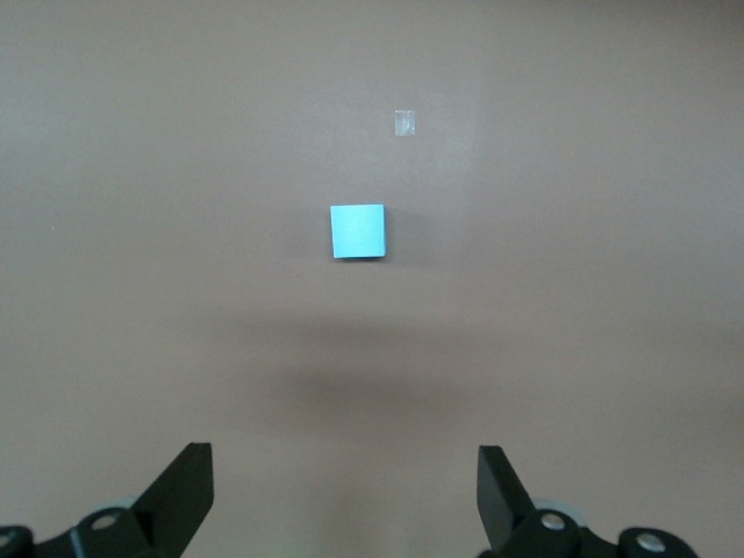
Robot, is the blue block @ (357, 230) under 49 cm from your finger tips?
Yes

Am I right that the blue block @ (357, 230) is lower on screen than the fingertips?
No

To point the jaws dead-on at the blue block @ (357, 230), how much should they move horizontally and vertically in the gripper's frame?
Left: 1.2 cm, up: 9.2 cm

